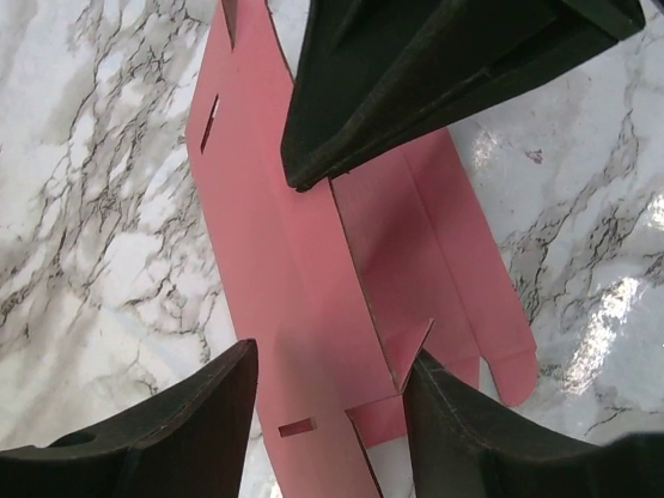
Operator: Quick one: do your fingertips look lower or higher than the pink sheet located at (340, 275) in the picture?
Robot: In the picture, the fingertips appear lower than the pink sheet located at (340, 275).
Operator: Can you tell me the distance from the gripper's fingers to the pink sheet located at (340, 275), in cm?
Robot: I'd put it at 3.3 cm.
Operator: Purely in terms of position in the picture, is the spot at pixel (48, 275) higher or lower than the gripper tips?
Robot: The spot at pixel (48, 275) is higher in the picture.
